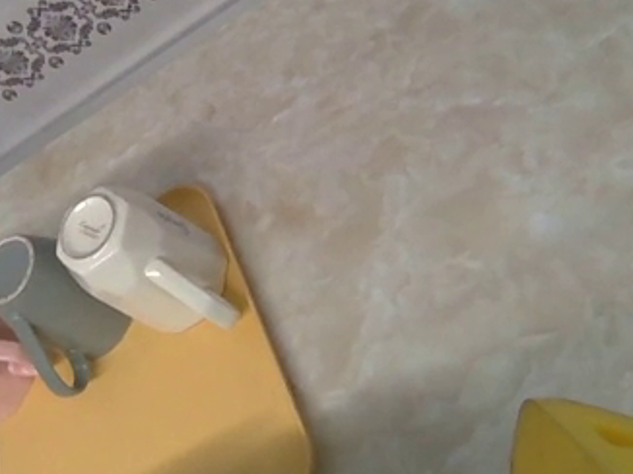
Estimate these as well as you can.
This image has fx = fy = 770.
Q: Grasp planning: width of the white mug at (138, 257)? Give it in centimeters.
A: approximately 7.8 cm
Q: Compute the real length of the white mug at (138, 257). Give it in centimeters.
A: approximately 13.6 cm
Q: Estimate the distance from the camera to the white mug at (138, 257). Give it in centimeters.
A: approximately 50.0 cm
Q: Tell me the distance between the camera and the smooth yellow tray. Give it in centimeters.
A: approximately 52.5 cm
